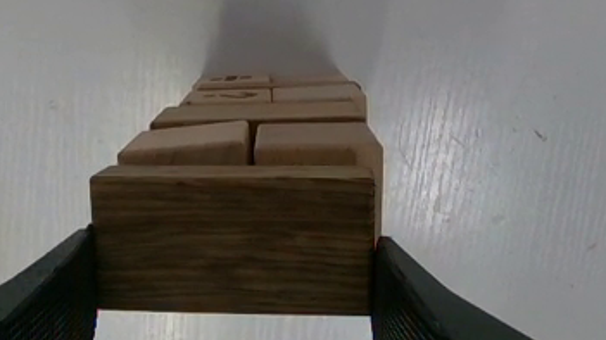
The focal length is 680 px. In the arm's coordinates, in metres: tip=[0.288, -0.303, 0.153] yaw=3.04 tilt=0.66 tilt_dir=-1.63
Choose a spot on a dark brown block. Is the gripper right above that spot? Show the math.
Dark brown block: pixel (232, 240)
Where the gripper would land: (236, 246)
Error right in the picture ≈ 0.000 m
Error up in the picture ≈ 0.005 m
Picture right, in the arm's axes = (cos(yaw), sin(yaw)) = (cos(3.04), sin(3.04)) = (-0.995, 0.101)
Picture up, in the arm's axes = (-sin(yaw), cos(yaw)) = (-0.101, -0.995)
Move = error right · picture right + error up · picture up = 0.000 · (-0.995, 0.101) + 0.005 · (-0.101, -0.995) = (-0.001, -0.005) m
Goal = tip + move = (0.288, -0.303) + (-0.001, -0.005) = (0.287, -0.308) m
Length of the move = √((-0.001)² + (-0.005)²) = 0.005 m
Lined up (within 0.02 m)? 0.005 < 0.02, so yes
